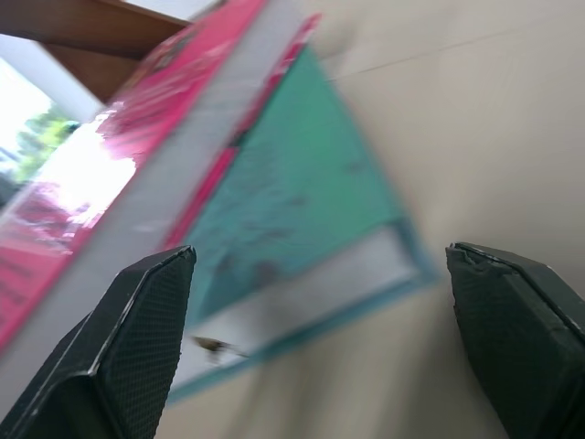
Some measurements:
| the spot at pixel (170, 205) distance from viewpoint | 11.8 centimeters |
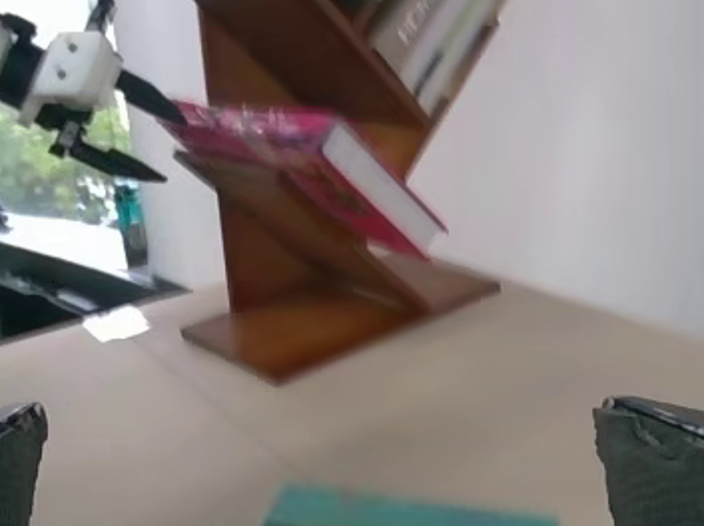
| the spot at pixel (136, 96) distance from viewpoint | 57.1 centimeters |
